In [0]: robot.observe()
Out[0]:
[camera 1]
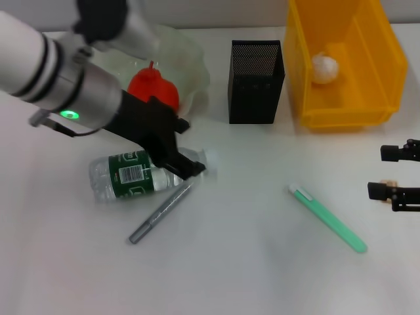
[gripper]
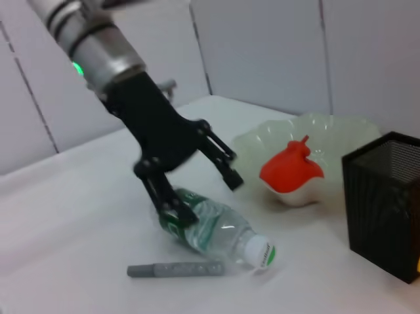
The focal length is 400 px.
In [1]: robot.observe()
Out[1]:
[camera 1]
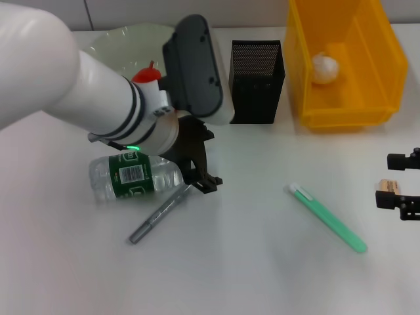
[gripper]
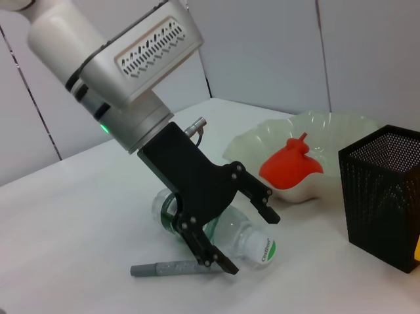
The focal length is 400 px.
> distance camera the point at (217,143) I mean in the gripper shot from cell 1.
0.76 m
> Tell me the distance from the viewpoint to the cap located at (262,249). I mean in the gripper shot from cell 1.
0.40 m
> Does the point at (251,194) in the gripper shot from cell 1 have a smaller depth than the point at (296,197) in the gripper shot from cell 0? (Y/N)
Y
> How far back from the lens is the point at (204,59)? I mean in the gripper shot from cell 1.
0.99 m
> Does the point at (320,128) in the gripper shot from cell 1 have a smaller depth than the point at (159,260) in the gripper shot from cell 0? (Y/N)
N
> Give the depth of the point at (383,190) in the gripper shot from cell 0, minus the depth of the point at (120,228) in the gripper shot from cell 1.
-0.22 m
